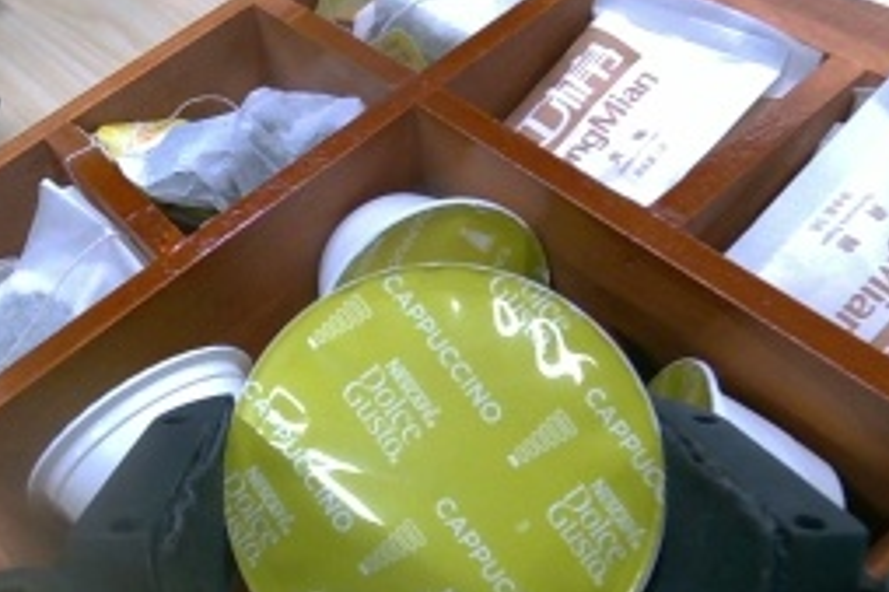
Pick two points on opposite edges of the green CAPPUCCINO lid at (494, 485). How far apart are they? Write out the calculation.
True size ≈ 4.8 cm
Edges: (225, 485), (659, 485)
Size in the image = 659 − 225 = 434 px
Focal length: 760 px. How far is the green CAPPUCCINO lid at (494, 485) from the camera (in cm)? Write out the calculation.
Depth = focal length × true size ÷ size in the image = 760 × 4.8 ÷ 434 = 8.4 cm
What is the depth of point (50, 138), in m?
0.185
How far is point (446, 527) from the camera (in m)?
0.083
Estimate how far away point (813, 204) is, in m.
0.143
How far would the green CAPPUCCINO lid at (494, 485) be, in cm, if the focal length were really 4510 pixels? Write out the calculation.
Depth = focal length × true size ÷ size in the image = 4510 × 4.8 ÷ 434 = 49.9 cm
